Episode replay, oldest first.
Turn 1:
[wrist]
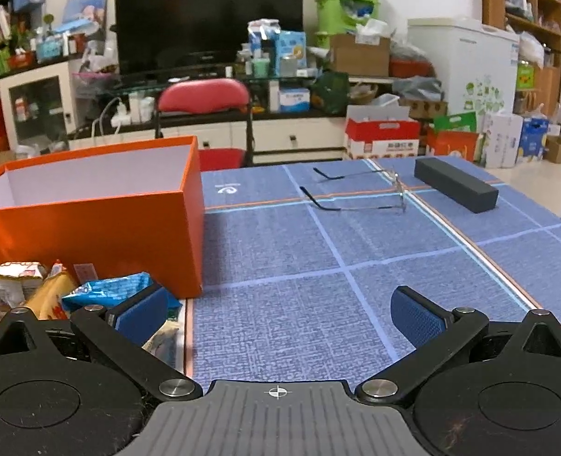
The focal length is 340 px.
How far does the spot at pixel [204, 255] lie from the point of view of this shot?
0.359 m
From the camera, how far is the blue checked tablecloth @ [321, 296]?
0.300 m
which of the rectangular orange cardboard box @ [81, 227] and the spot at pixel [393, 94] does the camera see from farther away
the spot at pixel [393, 94]
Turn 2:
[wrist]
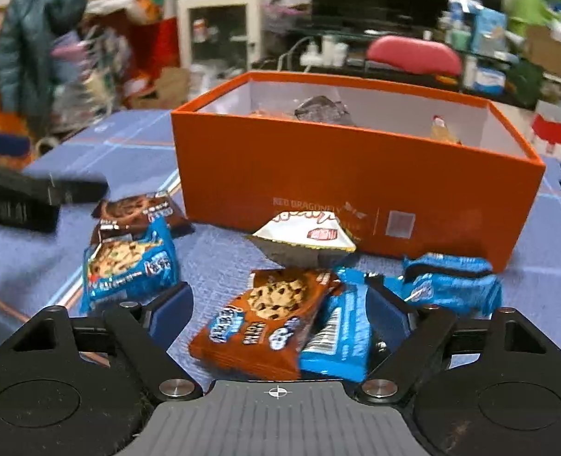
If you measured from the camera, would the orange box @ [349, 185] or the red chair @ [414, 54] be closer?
the orange box
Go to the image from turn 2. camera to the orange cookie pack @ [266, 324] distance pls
0.177 m
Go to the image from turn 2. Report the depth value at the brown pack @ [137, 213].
0.289 m
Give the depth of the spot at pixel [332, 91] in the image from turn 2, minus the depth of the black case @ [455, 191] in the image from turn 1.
-0.096 m
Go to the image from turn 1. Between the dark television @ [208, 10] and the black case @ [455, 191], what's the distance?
1.625 m
